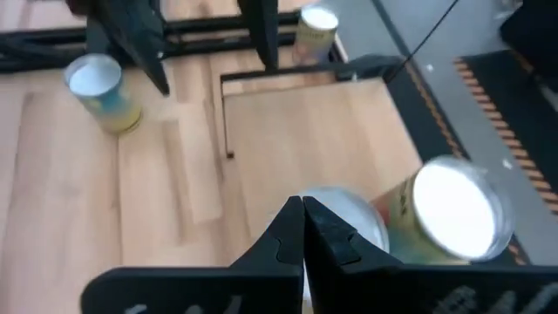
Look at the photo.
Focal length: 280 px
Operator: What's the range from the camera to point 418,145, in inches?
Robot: The camera is 60.0 inches from point 418,145.
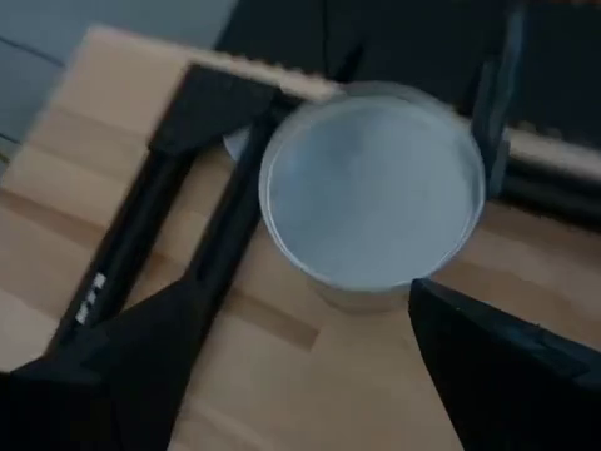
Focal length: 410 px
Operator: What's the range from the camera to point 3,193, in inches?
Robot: The camera is 10.4 inches from point 3,193.
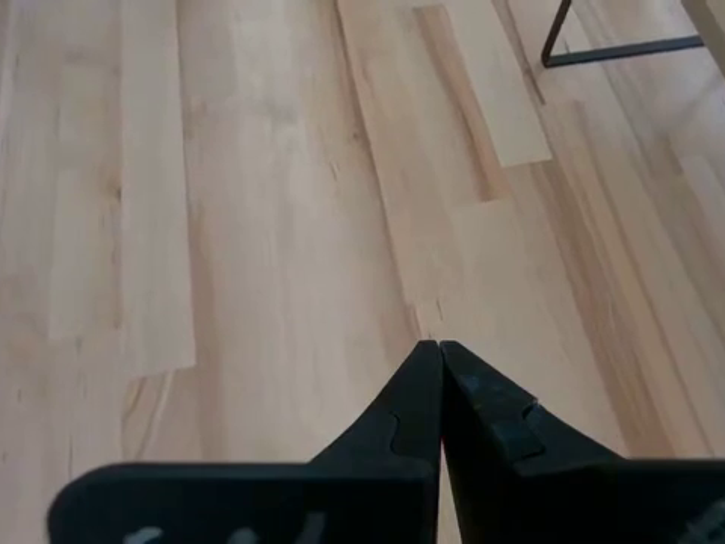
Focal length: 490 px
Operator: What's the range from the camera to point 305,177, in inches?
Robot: The camera is 14.4 inches from point 305,177.
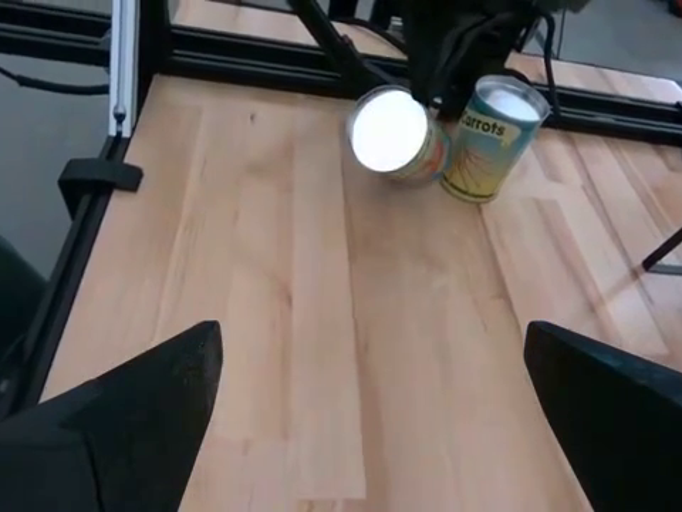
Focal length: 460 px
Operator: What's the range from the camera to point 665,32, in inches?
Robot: The camera is 126.6 inches from point 665,32.
